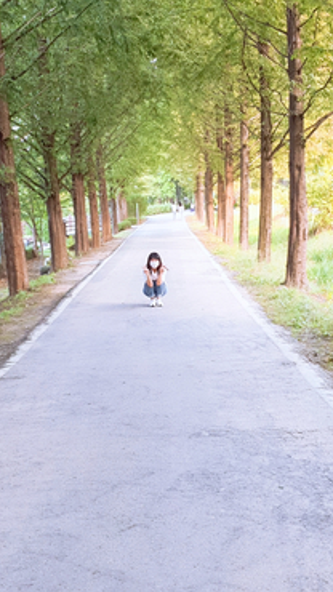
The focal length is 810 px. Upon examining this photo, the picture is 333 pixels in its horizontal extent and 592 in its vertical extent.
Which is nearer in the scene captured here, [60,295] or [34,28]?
[34,28]

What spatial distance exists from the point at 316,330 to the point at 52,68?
9.93 meters

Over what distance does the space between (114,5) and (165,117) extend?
1951 centimetres

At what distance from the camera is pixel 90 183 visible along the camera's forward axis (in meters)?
35.6

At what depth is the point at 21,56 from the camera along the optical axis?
16823 mm

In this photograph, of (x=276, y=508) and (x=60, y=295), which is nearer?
(x=276, y=508)

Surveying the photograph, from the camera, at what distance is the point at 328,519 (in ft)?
16.6

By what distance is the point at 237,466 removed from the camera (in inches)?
239

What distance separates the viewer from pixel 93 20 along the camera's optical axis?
12.0m

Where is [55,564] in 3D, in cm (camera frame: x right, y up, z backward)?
(-61, -146, -452)

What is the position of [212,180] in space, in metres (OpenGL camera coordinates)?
(2.87, 7.33, -51.05)

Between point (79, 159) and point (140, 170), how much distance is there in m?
26.9

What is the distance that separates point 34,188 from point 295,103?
1254cm

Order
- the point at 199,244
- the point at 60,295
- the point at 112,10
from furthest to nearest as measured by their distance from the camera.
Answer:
1. the point at 199,244
2. the point at 60,295
3. the point at 112,10

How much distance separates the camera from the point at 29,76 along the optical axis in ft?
60.5

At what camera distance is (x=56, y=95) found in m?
19.9

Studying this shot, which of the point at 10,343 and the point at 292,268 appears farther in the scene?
the point at 292,268

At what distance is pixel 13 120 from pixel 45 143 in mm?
2069

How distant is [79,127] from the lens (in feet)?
87.0

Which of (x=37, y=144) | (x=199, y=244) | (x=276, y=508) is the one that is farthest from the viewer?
(x=199, y=244)

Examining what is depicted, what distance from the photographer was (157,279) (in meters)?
15.8

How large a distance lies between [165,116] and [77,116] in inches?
354

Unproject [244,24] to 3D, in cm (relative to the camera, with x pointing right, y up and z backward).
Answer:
(149, 520, -1537)
